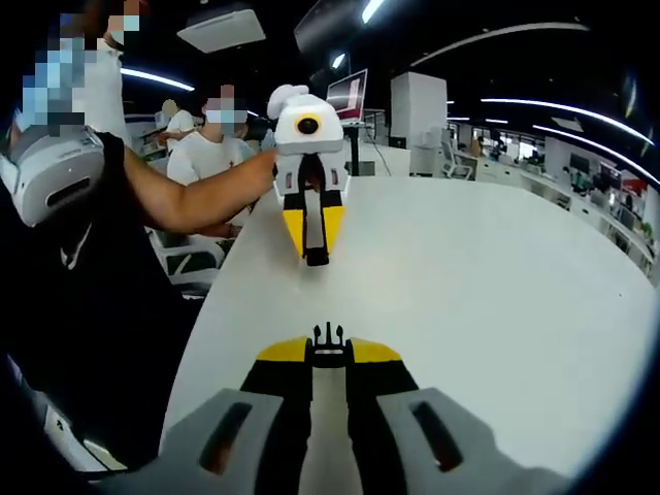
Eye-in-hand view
How far does point (x=248, y=228) lie from the point of view of this shot? I need it in cm. Write numbers in words. -> Thirty-two centimetres
How much farther than point (x=255, y=261) is point (x=182, y=224) from the camera? I need it in cm. Write numbers in words. -> Ten centimetres
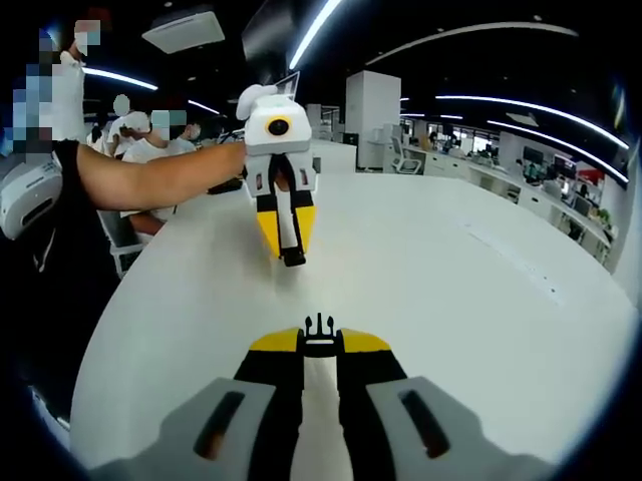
How far does point (x=361, y=120) lie from the point of view of this shot? I need it in cm. Write numbers in words. -> Four hundred twelve centimetres
How much farther than point (x=188, y=329) is point (x=307, y=222) from the camera? I need it in cm. Write numbers in words. -> Six centimetres
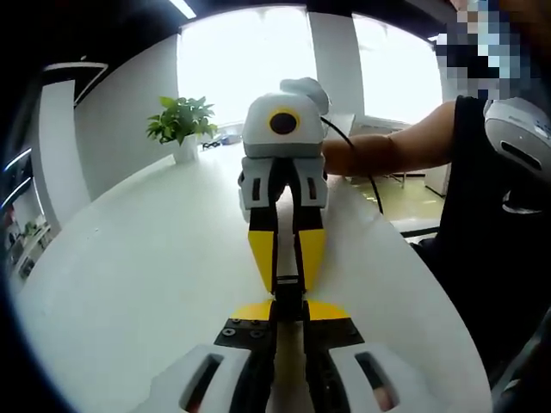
How far does point (x=423, y=163) lie from the point of view of this shot? I need it in cm. Write numbers in words. -> Twenty-nine centimetres
How much farther than point (x=422, y=291) is point (x=364, y=102) from the camera? I need it in cm. Write numbers in words. -> One hundred seventy-three centimetres
